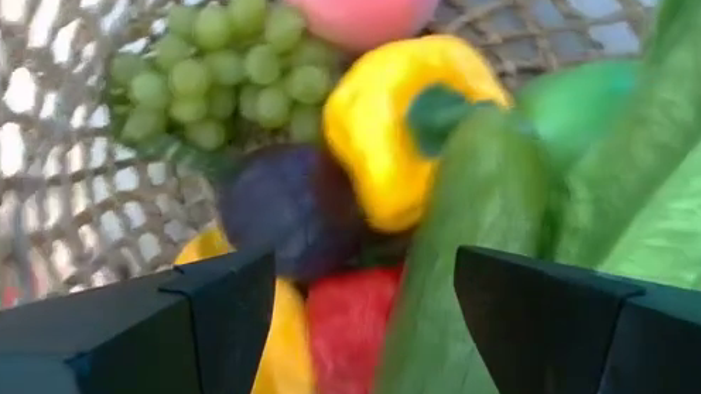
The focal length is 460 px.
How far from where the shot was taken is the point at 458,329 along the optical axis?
0.139 metres

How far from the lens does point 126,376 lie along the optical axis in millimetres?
44

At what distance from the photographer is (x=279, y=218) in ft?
0.595

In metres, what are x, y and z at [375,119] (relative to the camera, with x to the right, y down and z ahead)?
(0.009, -0.030, 0.178)

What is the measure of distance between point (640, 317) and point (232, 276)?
6.0 cm

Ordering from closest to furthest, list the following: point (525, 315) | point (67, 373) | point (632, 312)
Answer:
1. point (67, 373)
2. point (632, 312)
3. point (525, 315)

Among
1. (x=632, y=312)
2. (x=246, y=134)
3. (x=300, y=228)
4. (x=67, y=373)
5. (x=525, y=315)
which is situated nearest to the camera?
(x=67, y=373)

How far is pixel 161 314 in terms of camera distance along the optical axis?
0.051 m

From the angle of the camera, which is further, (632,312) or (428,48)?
(428,48)

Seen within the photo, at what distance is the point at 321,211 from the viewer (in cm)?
18.3

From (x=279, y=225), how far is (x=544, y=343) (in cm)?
11.7

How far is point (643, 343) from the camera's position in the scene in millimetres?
63

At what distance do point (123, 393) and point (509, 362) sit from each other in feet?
0.244

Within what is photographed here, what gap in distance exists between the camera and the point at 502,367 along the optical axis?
95 mm

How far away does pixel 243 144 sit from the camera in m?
0.227

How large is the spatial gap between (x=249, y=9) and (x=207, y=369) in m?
0.174

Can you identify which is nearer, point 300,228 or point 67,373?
point 67,373

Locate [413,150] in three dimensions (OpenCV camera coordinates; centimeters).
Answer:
(2.4, -1.8, 17.9)

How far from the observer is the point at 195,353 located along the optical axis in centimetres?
6.0

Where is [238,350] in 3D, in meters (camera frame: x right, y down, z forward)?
(-0.020, 0.027, 0.078)

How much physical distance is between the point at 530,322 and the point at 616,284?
2.0 centimetres

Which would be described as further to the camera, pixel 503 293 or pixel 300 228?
pixel 300 228
